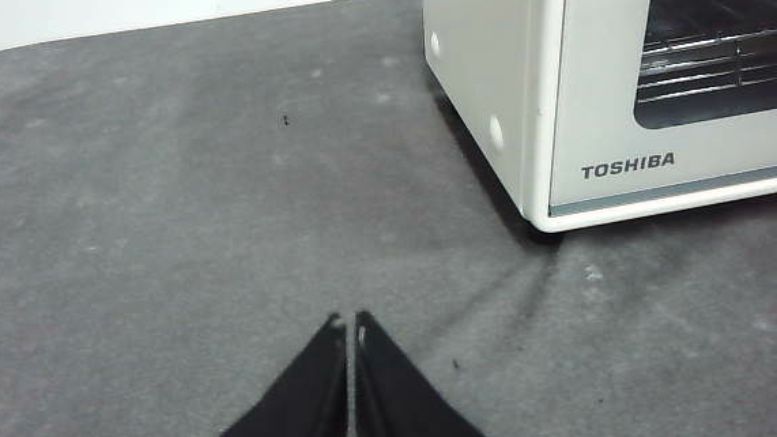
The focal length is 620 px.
If the hand keeps moving straight where it points, how far until the fingertips are level with the oven at (525,34)?

13.3 cm

Gripper pointing at the oven at (525,34) with under 4.5 cm of offset from its axis? Yes or no?

no

